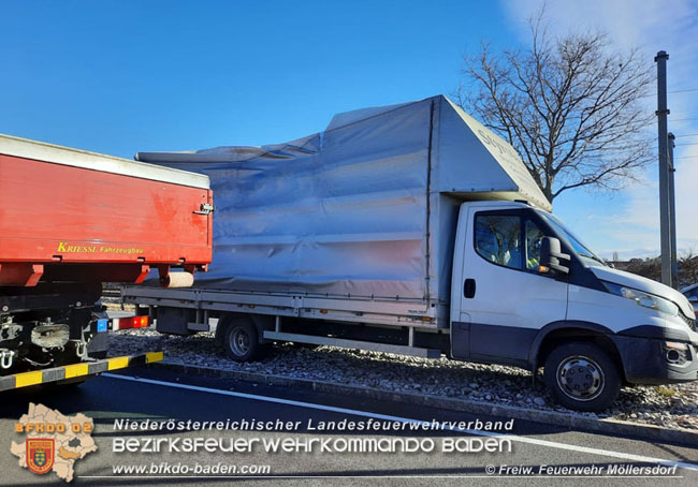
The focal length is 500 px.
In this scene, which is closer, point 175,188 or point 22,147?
point 22,147

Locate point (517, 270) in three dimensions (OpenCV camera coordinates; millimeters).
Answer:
(2040, 332, 6094)

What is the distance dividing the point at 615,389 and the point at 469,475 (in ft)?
7.63

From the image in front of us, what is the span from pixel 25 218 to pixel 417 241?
4372 millimetres

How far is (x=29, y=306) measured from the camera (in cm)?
485

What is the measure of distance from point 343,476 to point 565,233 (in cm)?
406

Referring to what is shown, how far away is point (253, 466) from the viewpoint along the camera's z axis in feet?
13.9

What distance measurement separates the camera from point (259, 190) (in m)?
8.62

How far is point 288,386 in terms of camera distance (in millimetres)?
6984

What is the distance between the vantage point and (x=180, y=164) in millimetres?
9320

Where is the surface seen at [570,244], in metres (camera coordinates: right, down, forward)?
(2.68, 0.01, 6.06)

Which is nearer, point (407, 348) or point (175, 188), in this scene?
point (175, 188)

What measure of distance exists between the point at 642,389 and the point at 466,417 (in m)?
2.64

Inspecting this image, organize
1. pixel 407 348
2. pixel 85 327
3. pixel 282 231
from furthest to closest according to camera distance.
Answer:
pixel 282 231
pixel 407 348
pixel 85 327

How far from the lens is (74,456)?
4.43 m

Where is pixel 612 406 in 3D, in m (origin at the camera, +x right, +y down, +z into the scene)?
(3.09, 1.91, 5.88)

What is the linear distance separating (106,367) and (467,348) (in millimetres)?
4185

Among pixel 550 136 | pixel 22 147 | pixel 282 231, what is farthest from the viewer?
pixel 550 136

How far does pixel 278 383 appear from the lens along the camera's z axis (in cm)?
709

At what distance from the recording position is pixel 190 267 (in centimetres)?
602

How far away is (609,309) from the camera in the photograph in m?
5.51

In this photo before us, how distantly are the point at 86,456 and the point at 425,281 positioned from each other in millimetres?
4162
